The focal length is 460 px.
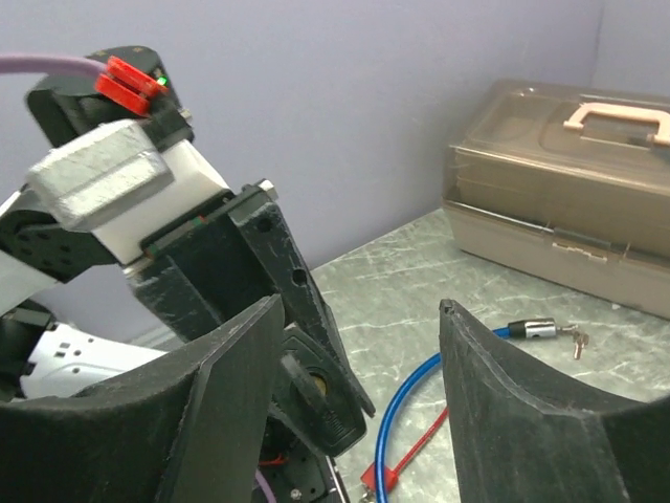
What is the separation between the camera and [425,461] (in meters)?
0.538

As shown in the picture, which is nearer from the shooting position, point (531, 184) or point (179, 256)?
point (179, 256)

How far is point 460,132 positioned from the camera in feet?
2.026

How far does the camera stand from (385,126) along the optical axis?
0.719 m

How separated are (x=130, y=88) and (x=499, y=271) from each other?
0.618m

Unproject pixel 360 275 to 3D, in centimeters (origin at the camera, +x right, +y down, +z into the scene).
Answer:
(4.5, 4.0, 77.0)

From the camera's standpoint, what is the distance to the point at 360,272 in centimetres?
77.3

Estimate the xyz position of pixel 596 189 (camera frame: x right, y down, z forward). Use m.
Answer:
(0.304, -0.072, 0.501)

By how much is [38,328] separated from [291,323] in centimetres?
36.7

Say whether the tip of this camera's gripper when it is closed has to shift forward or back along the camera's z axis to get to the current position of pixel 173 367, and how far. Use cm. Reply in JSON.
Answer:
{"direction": "back", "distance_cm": 5.9}

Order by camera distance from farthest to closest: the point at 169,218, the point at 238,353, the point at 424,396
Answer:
the point at 424,396 > the point at 169,218 > the point at 238,353

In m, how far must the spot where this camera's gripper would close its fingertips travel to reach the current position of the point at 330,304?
0.600

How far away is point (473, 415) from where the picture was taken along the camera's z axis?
0.295ft

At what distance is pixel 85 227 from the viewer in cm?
17.7

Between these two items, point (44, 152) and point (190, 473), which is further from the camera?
point (44, 152)

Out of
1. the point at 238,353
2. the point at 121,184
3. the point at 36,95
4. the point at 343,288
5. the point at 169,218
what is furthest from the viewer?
the point at 343,288

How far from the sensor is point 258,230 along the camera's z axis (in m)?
0.215

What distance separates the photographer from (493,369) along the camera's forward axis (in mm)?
83

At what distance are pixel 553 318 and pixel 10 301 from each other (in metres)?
0.605

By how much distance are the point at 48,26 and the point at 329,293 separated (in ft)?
1.632

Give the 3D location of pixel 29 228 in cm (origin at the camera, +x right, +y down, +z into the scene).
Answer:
(-18.9, -1.4, 29.9)

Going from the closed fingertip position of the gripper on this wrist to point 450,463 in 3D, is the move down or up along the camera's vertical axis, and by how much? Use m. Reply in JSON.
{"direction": "down", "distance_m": 0.233}

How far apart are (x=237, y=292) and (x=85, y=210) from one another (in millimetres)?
80

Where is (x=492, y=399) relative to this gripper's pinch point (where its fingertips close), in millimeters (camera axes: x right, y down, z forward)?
(19, 8, -73)

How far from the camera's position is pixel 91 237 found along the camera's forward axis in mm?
294

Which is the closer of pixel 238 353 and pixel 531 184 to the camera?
pixel 238 353

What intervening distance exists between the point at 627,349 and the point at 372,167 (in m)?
0.460
